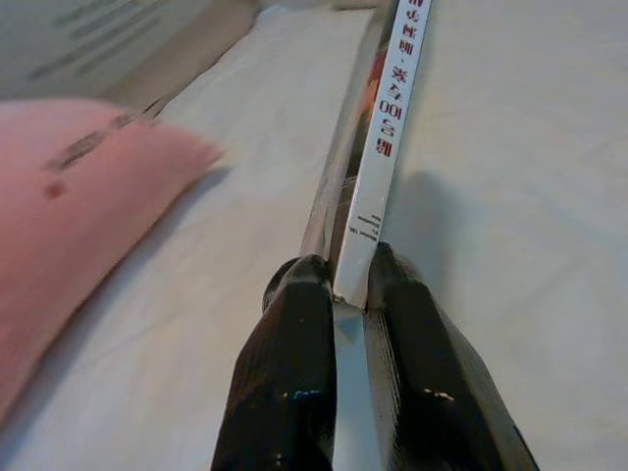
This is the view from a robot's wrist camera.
How much depth separates the spot at 608,371 from the spot at 548,182? -> 12 cm.
which is deeper the spot at 192,443 or the spot at 82,159 -> The spot at 82,159.
I need to know if the spot at 134,47 is closer than 30 cm to the camera. -> No.
Tell me the distance from the viewpoint to the spot at 208,245. -> 36 cm.
Distance of the spot at 517,302 from the lens? -> 24 cm.
